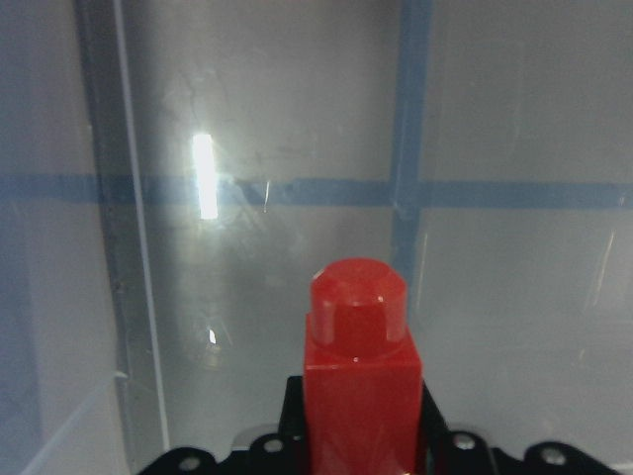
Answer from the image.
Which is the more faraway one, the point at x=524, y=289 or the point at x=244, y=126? the point at x=524, y=289
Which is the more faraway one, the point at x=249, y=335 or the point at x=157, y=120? the point at x=249, y=335
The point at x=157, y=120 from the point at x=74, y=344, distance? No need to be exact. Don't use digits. three inches
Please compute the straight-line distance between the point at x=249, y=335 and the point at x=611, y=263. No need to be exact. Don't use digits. six inches
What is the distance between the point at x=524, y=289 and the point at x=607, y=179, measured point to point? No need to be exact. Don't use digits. two inches
